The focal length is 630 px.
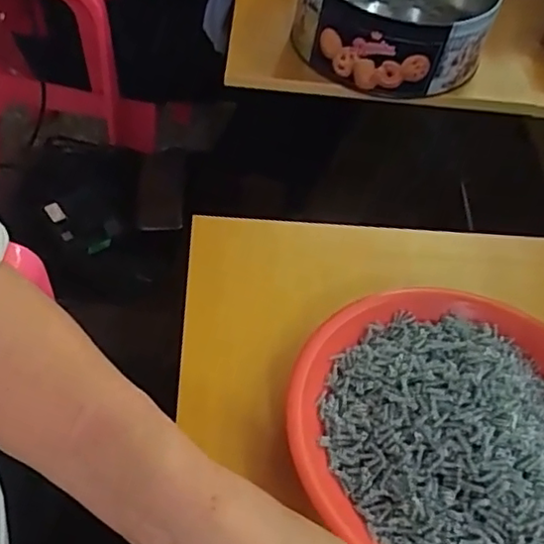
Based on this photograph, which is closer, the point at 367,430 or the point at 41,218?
the point at 367,430

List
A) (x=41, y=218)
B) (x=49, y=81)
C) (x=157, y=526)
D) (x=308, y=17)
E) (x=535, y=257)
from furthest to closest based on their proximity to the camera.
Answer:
(x=49, y=81) > (x=41, y=218) > (x=308, y=17) > (x=535, y=257) > (x=157, y=526)

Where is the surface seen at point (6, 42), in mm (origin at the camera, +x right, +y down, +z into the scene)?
(-427, -368, 1005)

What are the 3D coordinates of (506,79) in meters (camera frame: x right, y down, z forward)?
(0.243, -0.199, 0.692)

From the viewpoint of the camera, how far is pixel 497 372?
14.14 inches

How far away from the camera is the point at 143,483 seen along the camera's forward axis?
0.247 m

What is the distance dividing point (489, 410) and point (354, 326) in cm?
9.2

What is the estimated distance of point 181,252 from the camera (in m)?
0.676

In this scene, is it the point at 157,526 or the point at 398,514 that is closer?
the point at 157,526

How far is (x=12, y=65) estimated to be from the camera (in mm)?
1031

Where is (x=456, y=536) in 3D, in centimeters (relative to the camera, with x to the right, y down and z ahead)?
(9.0, 13.1, 31.2)

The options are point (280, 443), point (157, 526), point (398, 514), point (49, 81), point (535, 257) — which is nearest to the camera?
point (157, 526)

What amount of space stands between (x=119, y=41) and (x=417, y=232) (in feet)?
2.166

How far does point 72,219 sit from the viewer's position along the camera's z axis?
704mm

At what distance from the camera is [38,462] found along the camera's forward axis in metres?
0.304

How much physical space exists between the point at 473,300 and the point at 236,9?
0.507 metres

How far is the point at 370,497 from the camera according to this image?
32.8cm

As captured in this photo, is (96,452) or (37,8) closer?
(96,452)

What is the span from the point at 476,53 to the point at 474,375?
1.289ft

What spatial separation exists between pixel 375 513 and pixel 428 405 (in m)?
0.066

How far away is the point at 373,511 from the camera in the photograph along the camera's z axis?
12.74 inches

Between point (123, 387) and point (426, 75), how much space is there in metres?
0.447

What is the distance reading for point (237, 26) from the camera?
741 mm
